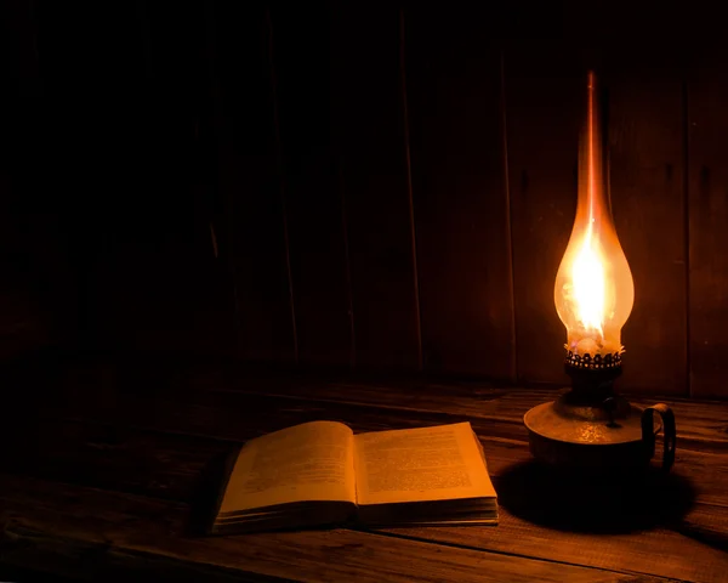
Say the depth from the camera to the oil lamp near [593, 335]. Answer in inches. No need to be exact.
42 in.

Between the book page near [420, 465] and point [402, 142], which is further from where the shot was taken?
Point [402, 142].

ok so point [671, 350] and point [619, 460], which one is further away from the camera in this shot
Point [671, 350].

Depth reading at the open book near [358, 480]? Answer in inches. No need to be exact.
42 in.

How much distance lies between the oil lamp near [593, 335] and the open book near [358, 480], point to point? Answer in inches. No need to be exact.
10 in.

